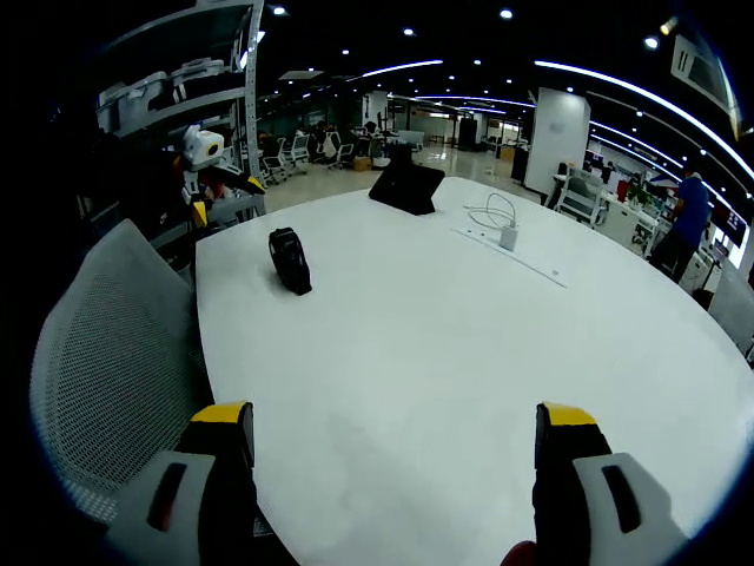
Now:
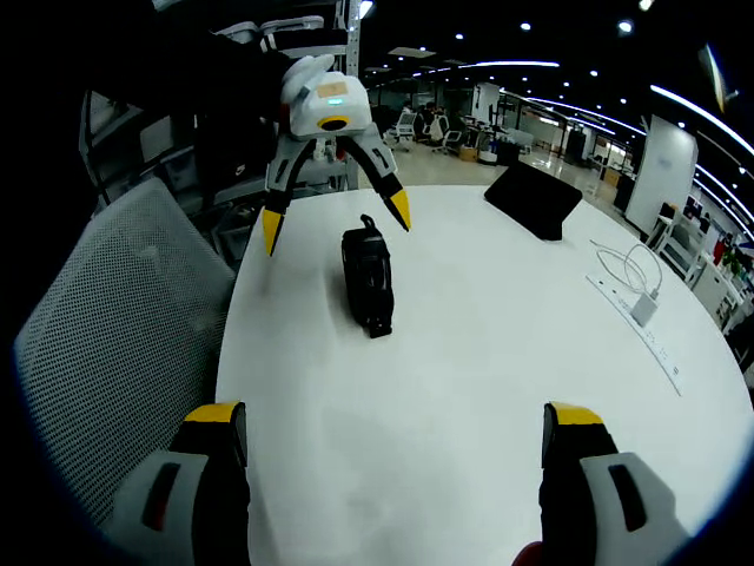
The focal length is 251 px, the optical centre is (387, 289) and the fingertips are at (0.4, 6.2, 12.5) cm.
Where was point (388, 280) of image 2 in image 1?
[302, 255]
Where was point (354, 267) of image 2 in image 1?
[280, 251]
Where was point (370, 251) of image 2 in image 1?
[288, 239]
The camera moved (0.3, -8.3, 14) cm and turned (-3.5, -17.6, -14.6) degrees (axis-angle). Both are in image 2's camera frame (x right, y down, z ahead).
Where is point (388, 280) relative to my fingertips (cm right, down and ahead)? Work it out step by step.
Same point in image 1: (302, 255)
Lens distortion: too large to triangulate
Depth by eye ≈ 24.6 cm
Right of the camera = (x - centre x) · depth / focal length = (388 - 387) · 24.6 / 251 = 0.1 cm
Down from the camera = (y - centre y) · depth / focal length = (280 - 289) · 24.6 / 251 = -0.9 cm
From the fingertips = (right, down, depth) - fingertips = (0.1, -0.9, 24.6) - (0.4, 6.2, 12.5) = (-0.3, -7.1, 12.1) cm
Is that point where the fingertips would close? no
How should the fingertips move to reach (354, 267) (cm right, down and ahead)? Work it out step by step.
Same point in image 1: (280, 251)
Lens distortion: too large to triangulate
Depth by eye ≈ 23.8 cm
Right of the camera = (x - centre x) · depth / focal length = (354 - 387) · 23.8 / 251 = -3.1 cm
Down from the camera = (y - centre y) · depth / focal length = (267 - 289) · 23.8 / 251 = -2.1 cm
From the fingertips = (right, down, depth) - fingertips = (-3.1, -2.1, 23.8) - (0.4, 6.2, 12.5) = (-3.5, -8.3, 11.3) cm
Is that point where the fingertips would close? no
